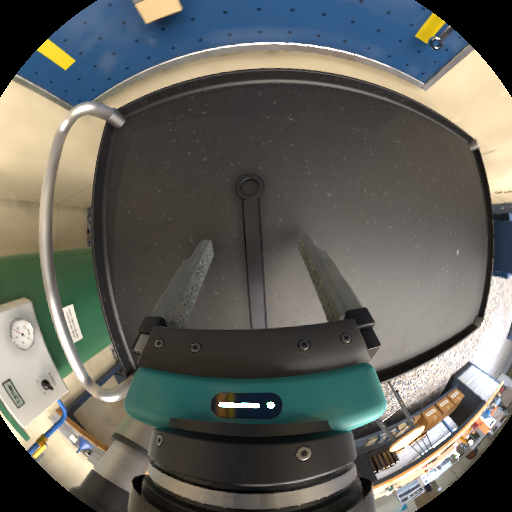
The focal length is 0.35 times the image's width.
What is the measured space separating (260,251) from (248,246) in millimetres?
13

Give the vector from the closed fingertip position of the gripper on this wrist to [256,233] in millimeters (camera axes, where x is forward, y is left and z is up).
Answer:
(11, -1, 11)

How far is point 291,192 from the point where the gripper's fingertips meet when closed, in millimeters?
69

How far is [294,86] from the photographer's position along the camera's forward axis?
16.5 cm

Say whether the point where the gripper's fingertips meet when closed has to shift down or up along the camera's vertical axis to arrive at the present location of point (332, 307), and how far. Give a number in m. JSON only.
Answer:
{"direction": "down", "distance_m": 0.038}

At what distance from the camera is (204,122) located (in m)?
0.176

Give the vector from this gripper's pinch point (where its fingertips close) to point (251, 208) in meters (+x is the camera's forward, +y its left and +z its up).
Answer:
(0.009, 0.004, 0.036)

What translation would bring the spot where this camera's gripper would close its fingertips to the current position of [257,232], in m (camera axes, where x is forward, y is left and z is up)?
(0.011, -0.002, 0.012)

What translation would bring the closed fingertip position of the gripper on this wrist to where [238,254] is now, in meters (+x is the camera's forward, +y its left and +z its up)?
(0.021, 0.018, -0.009)

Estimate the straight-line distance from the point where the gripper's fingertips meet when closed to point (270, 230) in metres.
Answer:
0.028

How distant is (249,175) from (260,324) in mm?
157

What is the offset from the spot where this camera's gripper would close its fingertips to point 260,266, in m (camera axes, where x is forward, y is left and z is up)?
(0.013, -0.005, -0.022)

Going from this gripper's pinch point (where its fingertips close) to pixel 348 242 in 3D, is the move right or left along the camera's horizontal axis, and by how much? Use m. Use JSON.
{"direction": "right", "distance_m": 0.103}

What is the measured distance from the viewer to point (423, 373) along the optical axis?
1085mm

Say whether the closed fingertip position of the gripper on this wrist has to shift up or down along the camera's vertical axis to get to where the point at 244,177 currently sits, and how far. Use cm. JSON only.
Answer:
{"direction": "up", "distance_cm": 6.9}

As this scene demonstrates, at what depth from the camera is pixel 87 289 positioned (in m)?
0.479

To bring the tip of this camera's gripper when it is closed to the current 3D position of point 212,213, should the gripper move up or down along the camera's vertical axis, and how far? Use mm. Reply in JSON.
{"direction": "up", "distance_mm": 34}

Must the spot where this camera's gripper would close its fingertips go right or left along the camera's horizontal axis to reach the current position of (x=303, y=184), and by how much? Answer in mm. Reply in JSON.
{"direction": "right", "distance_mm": 51}

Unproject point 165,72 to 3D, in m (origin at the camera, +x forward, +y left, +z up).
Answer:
(0.203, 0.189, 0.383)
